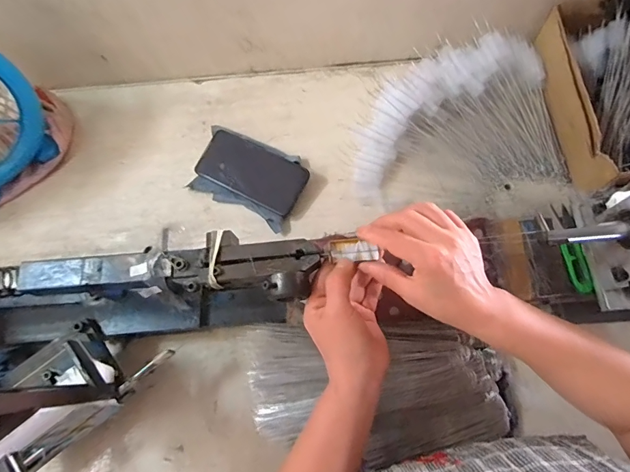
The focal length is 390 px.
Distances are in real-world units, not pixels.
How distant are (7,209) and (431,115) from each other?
2.136 ft

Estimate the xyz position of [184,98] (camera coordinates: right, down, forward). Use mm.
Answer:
(-210, -224, 656)

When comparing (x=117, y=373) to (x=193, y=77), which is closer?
(x=117, y=373)

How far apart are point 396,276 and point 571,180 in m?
0.367

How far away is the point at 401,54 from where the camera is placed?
622 mm

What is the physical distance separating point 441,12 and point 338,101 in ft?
0.667

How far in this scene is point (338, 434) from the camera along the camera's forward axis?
0.332 m

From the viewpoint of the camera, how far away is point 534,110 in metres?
0.554

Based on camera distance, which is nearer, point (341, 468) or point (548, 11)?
point (341, 468)

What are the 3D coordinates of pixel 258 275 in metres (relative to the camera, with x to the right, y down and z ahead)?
(-0.053, 0.038, 0.382)

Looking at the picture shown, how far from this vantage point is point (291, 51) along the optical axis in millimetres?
626

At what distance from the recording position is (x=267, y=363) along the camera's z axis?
0.496 m

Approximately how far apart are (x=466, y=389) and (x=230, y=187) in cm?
41.7

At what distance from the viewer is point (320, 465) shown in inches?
12.92

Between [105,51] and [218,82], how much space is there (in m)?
0.163

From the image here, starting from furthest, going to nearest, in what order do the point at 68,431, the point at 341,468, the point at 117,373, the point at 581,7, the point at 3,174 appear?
the point at 3,174 > the point at 581,7 > the point at 117,373 > the point at 68,431 > the point at 341,468

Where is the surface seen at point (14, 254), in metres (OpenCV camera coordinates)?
(-0.420, 0.026, 0.588)

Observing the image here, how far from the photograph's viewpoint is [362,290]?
397mm

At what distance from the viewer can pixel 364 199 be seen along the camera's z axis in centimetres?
56.4

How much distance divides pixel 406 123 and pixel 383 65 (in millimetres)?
155

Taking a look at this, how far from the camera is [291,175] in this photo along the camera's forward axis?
22.46 inches

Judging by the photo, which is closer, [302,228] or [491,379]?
[491,379]

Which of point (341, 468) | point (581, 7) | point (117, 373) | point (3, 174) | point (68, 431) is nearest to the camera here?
point (341, 468)
